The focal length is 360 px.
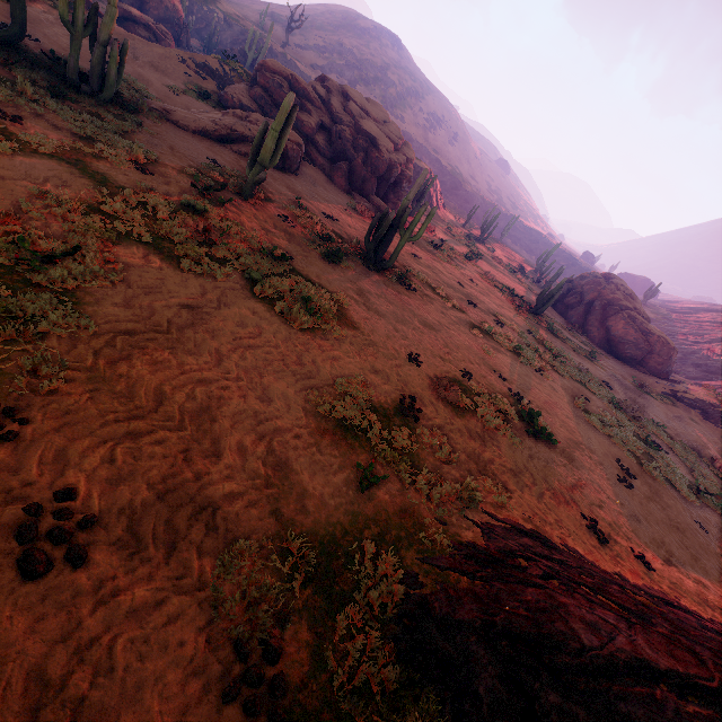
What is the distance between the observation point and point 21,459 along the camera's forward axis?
3.68 meters

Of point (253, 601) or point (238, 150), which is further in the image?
point (238, 150)

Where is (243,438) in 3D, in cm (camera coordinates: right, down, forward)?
(-171, 112, 525)

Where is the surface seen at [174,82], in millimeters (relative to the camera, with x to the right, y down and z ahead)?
(-9956, -14829, 19250)

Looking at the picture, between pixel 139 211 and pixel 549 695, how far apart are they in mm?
10671

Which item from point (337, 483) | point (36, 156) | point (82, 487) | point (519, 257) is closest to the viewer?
point (82, 487)

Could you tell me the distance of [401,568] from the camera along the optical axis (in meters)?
4.88

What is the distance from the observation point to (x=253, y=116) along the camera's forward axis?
18344 millimetres

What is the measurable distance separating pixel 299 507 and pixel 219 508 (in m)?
1.05

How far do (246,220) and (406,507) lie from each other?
382 inches

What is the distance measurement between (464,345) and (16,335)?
38.7 feet

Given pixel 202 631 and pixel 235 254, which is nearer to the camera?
pixel 202 631

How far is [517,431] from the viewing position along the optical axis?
1014 cm

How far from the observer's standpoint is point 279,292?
8984mm

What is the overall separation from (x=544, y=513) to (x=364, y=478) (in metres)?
4.47

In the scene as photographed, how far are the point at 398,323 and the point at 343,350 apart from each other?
11.7 feet

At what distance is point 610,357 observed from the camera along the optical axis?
28516 mm

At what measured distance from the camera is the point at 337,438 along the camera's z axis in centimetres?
623

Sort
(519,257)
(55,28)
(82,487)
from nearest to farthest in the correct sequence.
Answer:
(82,487) → (55,28) → (519,257)

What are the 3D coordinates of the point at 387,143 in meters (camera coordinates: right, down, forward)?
(1.75, -14.32, 23.80)

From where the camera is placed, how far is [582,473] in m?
10.3

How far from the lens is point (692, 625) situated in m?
4.84

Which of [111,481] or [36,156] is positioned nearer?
[111,481]
